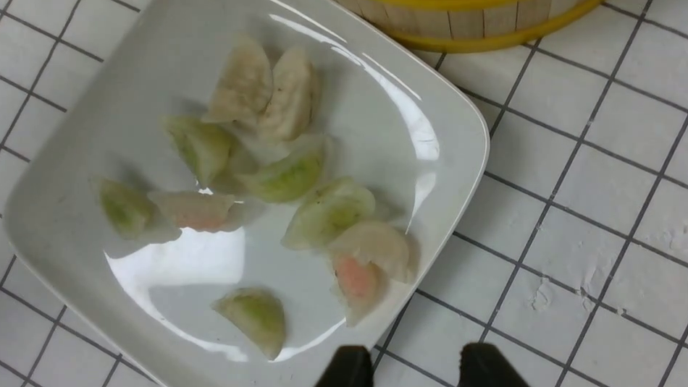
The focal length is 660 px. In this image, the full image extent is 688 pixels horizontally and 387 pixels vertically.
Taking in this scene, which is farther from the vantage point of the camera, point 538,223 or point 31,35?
point 31,35

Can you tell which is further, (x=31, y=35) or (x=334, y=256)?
(x=31, y=35)

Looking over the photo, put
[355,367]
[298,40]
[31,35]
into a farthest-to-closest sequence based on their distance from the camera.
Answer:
[31,35] > [298,40] > [355,367]

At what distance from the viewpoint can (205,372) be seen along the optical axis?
1.298 feet

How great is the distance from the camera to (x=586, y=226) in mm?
368

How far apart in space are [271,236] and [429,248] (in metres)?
0.10

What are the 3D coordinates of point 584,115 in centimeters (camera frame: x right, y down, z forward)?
(14.1, -4.6, 38.0)

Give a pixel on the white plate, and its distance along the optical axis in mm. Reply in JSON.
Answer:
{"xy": [72, 190], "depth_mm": 431}

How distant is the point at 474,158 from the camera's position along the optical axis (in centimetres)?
36.8

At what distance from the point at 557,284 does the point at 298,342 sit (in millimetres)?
154

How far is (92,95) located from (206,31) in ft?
0.27

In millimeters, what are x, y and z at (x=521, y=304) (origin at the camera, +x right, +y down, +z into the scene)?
(102, 64, 368)

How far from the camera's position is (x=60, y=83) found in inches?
18.15

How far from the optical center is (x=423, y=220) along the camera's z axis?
1.244ft

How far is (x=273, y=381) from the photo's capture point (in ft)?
1.26

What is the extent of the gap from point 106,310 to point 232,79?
0.528ft

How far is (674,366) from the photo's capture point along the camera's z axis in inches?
13.54

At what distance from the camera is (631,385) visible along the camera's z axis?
13.66 inches
